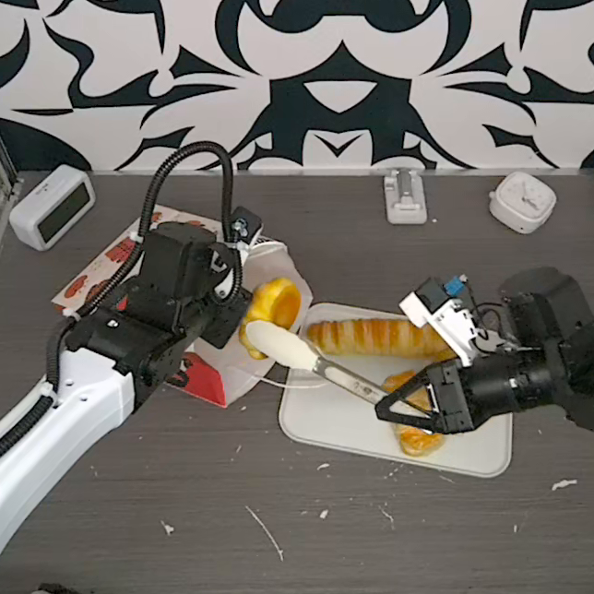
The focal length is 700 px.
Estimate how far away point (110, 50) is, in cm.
108.9
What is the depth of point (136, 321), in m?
0.615
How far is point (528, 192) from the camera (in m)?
1.164
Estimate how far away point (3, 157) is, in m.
1.238
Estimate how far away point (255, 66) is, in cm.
111.8
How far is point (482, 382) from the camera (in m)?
0.643
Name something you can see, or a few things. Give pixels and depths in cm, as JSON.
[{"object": "white digital clock", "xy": [49, 214], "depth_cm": 108.7}, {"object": "small white alarm clock", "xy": [521, 201], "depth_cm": 115.0}]
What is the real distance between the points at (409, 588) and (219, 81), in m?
0.788
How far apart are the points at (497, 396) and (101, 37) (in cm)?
79.6
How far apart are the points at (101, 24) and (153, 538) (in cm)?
72.7
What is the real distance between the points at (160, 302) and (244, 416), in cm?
37.4
